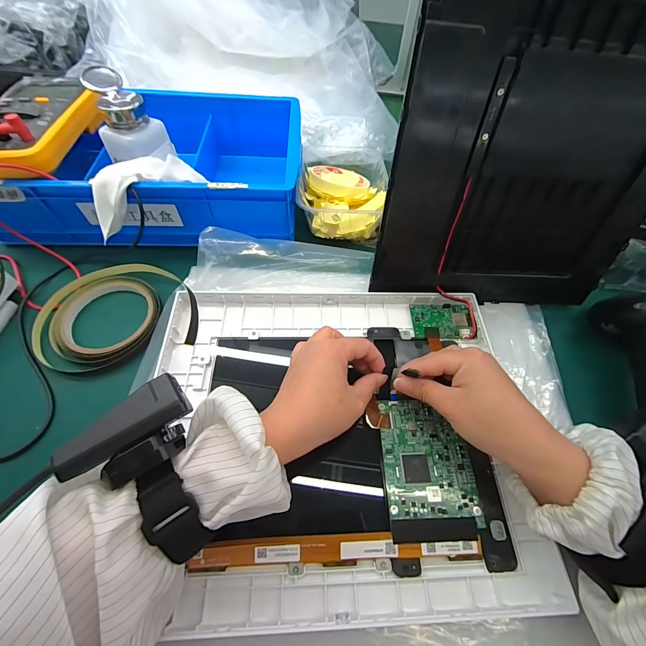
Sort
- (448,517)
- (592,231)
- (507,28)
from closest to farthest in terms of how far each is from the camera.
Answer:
(507,28) < (448,517) < (592,231)

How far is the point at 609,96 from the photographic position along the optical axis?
0.224 meters

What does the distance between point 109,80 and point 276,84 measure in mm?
308

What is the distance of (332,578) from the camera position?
0.744ft

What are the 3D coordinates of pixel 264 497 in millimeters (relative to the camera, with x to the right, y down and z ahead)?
(-32, 98, 188)

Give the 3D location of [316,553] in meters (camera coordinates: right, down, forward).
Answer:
(-0.004, 0.157, 0.228)

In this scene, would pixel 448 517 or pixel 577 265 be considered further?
pixel 577 265

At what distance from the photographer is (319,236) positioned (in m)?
0.403

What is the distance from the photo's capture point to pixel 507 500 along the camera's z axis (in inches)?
9.83

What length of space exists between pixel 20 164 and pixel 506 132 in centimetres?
42.0

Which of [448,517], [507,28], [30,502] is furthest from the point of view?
[448,517]

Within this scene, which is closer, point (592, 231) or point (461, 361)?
point (461, 361)

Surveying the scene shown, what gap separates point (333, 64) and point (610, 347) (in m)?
0.635

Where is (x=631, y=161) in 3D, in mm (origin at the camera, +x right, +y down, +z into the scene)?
(250, -130, 251)

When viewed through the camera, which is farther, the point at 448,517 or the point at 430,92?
the point at 448,517

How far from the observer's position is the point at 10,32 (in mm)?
484

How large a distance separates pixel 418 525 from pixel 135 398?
0.211 meters

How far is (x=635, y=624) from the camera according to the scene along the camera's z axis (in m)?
0.180

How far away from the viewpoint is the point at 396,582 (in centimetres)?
22.7

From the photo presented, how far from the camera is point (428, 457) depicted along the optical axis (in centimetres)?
26.0

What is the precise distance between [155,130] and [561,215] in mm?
407

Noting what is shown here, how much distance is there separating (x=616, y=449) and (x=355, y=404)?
158mm

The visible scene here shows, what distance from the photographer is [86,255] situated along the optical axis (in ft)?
1.263
